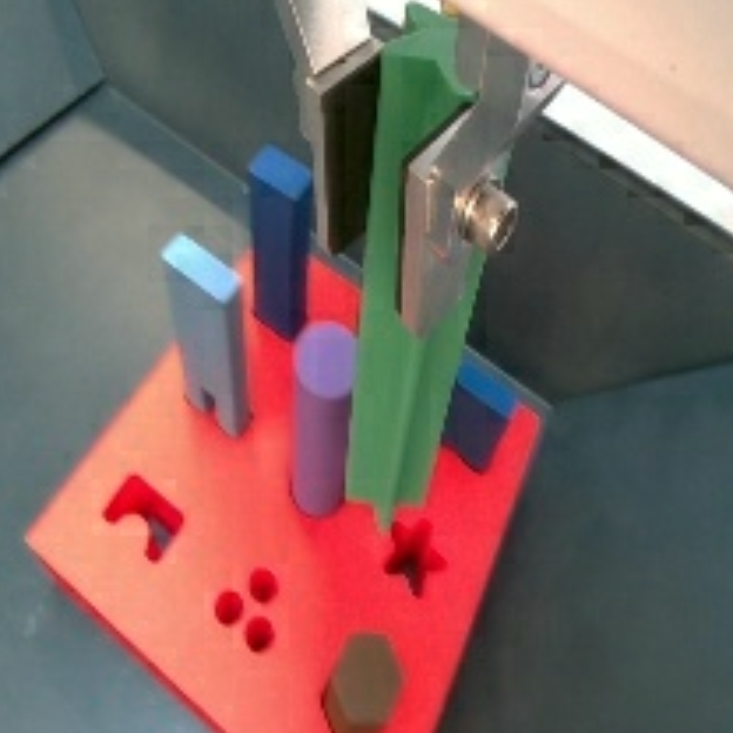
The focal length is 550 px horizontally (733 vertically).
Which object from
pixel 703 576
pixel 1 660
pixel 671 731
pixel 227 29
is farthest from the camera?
pixel 227 29

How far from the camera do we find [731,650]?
25.8cm

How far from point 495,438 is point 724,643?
135mm

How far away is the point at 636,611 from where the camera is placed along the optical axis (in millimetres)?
297

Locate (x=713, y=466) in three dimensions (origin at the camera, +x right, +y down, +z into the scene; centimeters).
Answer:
(20.4, 4.4, 32.2)

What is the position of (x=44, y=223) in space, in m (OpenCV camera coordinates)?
(-0.275, -0.091, 0.464)

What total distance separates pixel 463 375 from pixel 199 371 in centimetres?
15.5

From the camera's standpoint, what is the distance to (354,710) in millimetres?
239

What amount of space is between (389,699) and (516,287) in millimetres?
263

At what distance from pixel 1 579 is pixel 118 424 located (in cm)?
10.3

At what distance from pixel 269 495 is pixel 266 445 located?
25mm

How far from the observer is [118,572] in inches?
11.78

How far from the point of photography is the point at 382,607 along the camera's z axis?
31.1 centimetres

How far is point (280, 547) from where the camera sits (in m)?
0.318

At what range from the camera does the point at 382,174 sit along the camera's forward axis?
14.0cm

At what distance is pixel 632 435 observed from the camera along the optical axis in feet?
1.234

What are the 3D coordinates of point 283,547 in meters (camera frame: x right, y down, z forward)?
(-0.048, 0.079, 0.318)

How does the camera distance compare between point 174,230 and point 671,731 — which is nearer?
point 671,731

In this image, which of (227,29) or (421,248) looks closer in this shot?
(421,248)

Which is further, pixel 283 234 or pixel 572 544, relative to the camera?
pixel 572 544

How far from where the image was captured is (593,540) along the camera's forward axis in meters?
0.342

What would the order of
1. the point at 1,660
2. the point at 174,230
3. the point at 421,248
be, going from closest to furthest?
the point at 421,248 < the point at 1,660 < the point at 174,230

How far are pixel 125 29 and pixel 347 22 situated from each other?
0.473 m
